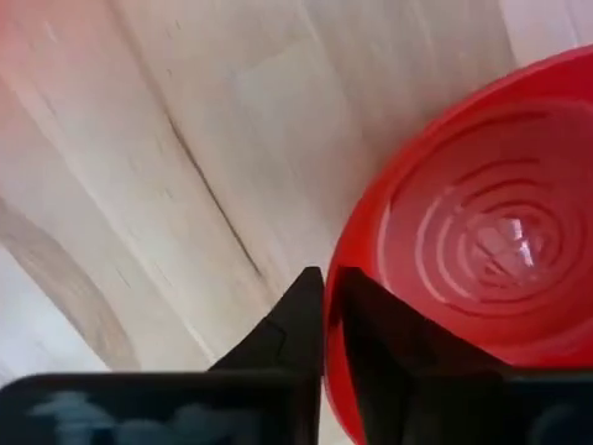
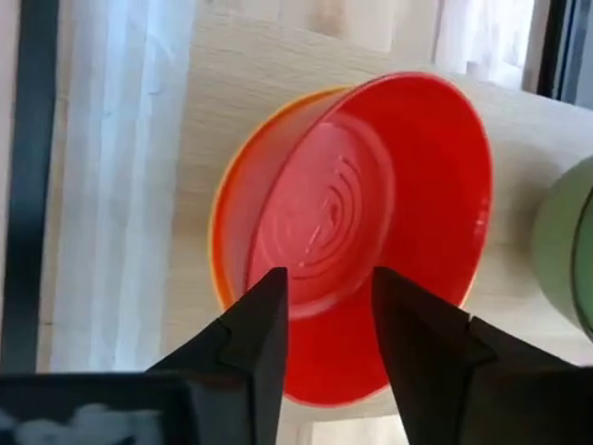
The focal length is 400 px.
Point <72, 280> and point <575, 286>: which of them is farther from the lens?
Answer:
point <575, 286>
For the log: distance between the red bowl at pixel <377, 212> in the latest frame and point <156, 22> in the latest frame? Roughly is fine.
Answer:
125 mm
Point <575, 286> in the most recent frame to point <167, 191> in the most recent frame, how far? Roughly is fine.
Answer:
204 mm
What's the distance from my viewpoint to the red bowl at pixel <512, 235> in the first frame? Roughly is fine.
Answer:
124 mm
